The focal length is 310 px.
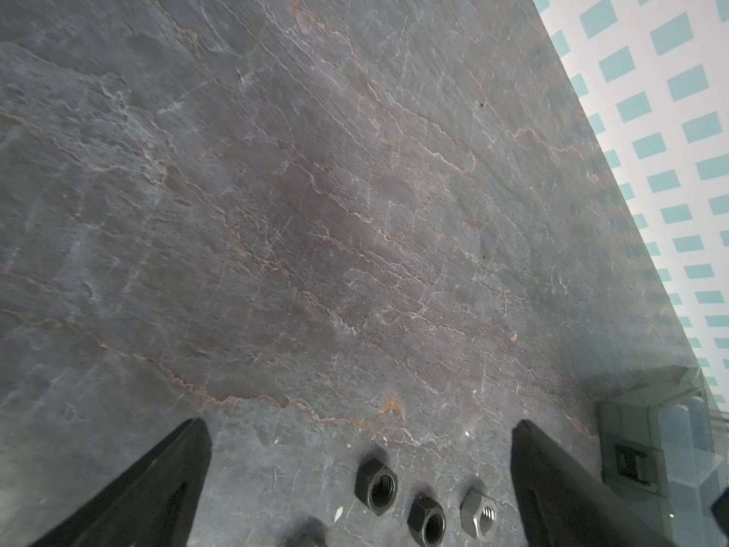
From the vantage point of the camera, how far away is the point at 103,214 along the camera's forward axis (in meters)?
0.121

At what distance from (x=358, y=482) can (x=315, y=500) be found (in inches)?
0.99

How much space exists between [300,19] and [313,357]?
0.617ft

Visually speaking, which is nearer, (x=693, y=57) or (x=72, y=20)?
(x=72, y=20)

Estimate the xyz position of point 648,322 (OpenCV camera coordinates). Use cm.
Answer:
(41.9, 6.7, 46.7)

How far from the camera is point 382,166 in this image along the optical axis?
0.206m

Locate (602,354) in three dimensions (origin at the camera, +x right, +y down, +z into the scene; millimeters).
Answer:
(275, 88, 366)

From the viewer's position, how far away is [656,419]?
0.307 metres

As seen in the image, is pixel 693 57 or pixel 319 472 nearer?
pixel 319 472

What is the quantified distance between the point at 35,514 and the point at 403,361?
169 mm

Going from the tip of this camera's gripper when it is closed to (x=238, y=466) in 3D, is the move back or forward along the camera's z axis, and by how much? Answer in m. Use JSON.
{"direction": "forward", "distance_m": 0.045}

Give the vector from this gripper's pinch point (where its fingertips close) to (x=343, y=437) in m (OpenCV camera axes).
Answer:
(-0.008, 0.037, 0.076)

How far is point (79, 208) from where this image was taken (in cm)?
11.7

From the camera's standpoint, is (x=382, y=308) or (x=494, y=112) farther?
(x=494, y=112)

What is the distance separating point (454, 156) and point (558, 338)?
0.202 meters

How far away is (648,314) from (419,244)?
46.5cm

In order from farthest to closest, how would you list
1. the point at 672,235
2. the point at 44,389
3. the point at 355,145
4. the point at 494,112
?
the point at 672,235 > the point at 494,112 > the point at 355,145 > the point at 44,389

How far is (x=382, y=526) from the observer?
18.1 centimetres

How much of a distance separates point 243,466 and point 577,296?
360 mm

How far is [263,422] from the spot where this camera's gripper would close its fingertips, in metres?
0.073

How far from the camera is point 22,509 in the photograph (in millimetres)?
103

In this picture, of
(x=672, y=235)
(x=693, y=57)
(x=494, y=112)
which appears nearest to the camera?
(x=494, y=112)

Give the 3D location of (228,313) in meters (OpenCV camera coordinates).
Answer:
(-0.065, 0.018, 0.144)

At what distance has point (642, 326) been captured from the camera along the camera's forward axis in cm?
44.9

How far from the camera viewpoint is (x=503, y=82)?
30.4cm

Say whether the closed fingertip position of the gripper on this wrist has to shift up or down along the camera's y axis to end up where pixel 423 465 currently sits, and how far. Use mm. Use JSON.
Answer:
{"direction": "down", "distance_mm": 67}

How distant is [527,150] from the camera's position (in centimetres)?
31.7
